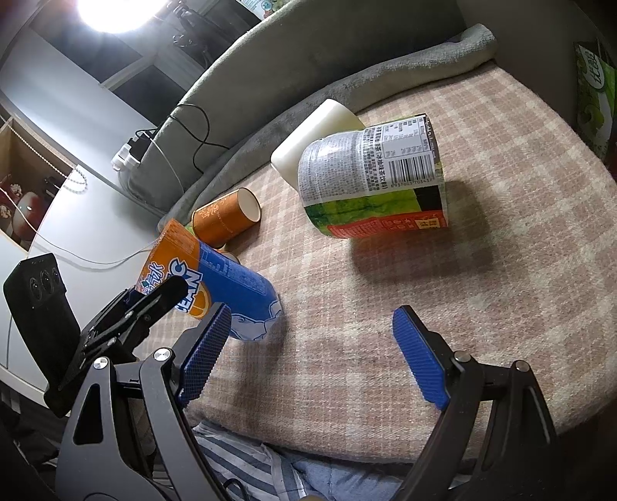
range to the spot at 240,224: 31 centimetres.
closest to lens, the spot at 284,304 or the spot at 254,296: The spot at 254,296.
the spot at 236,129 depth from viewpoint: 39 centimetres.
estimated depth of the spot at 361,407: 13 centimetres.
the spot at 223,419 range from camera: 20 centimetres.
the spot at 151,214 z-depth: 62 centimetres.
